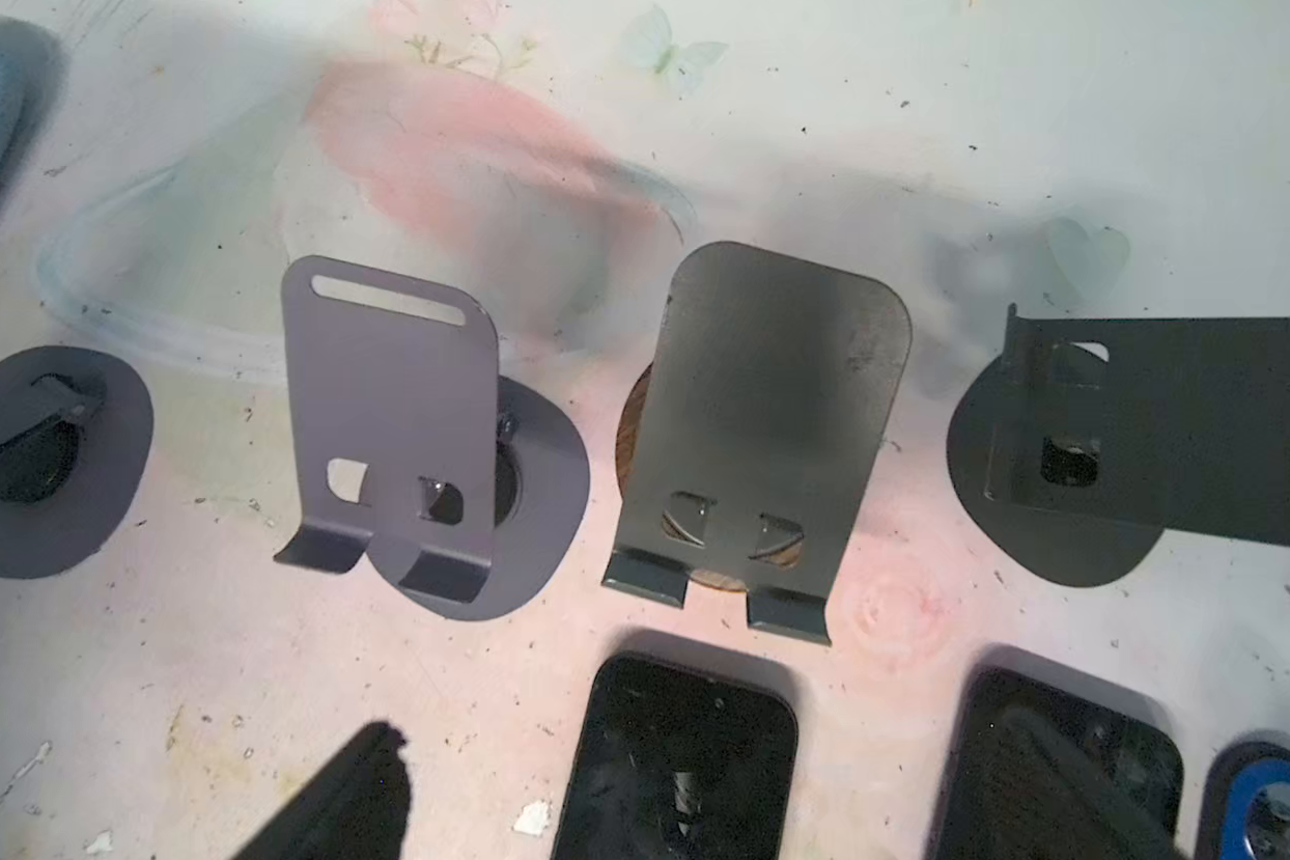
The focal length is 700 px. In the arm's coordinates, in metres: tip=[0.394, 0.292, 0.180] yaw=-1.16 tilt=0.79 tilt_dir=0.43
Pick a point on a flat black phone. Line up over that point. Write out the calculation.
Flat black phone: pixel (666, 802)
Going straight down, the gripper lands at: (691, 657)
Error right in the image ≈ -0.009 m
Error up in the image ≈ -0.042 m
Image right, in the arm's axes = (cos(yaw), sin(yaw)) = (cos(-1.16), sin(-1.16)) = (0.399, -0.917)
Image up, in the arm's axes = (-sin(yaw), cos(yaw)) = (0.917, 0.399)
Move = error right · image right + error up · image up = -0.009 · (0.399, -0.917) + (-0.042) · (0.917, 0.399) = (-0.042, -0.009) m
New position = tip + move = (0.394, 0.292) + (-0.042, -0.009) = (0.352, 0.283) m
Length of the move = √((-0.042)² + (-0.009)²) = 0.043 m
Lined up to begin with (within 0.02 m)? 0.043 ≥ 0.02, so no
